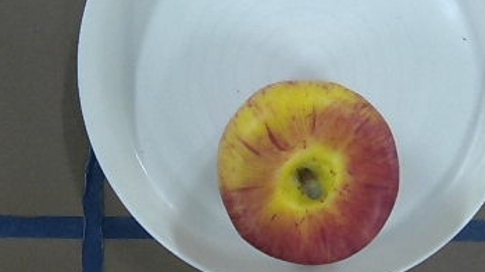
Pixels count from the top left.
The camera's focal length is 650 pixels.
is the apple at <309, 163> over 20 cm wide Answer: No
depth from camera for the apple at <309, 163>
I need it in centimetres. Answer: About 23.0 cm.
